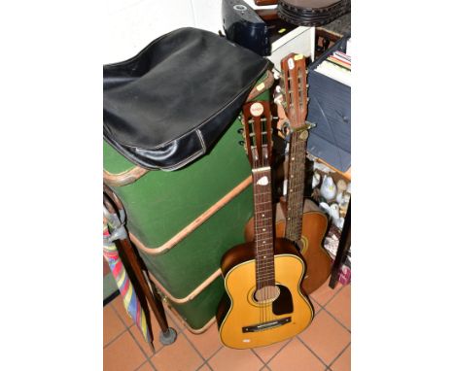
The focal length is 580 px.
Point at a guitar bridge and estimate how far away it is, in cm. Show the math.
Pixel: (266, 325)
Opposite edges: (242, 331), (290, 320)
Span in the image = sqrt((290 - 242)^2 + (331 - 320)^2) = 49 px
Real span: about 19.1 cm
Distance from the camera = focal length * real span / span in the image = 580 * 19.1 / 49 = 226.1 cm
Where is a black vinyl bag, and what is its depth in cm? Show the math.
Pixel: (177, 97)
Opposite edges: (107, 140), (249, 50)
Span in the image = sqrt((249 - 107)^2 + (140 - 50)^2) = 168 px
Real span: about 49.9 cm
Distance from the camera = focal length * real span / span in the image = 580 * 49.9 / 168 = 172.3 cm
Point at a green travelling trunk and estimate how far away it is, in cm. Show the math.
Pixel: (179, 211)
Opposite edges: (189, 327), (262, 94)
Span in the image = sqrt((262 - 189)^2 + (327 - 94)^2) = 244 px
Real span: about 83.1 cm
Distance from the camera = focal length * real span / span in the image = 580 * 83.1 / 244 = 197.5 cm
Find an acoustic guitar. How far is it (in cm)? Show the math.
Pixel: (262, 261)
Opposite edges: (260, 102), (263, 345)
Span in the image = sqrt((263 - 260)^2 + (345 - 102)^2) = 243 px
Real span: about 90.3 cm
Distance from the camera = focal length * real span / span in the image = 580 * 90.3 / 243 = 215.5 cm
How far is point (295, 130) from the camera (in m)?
1.962
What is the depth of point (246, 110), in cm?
177.2
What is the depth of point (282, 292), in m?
2.220
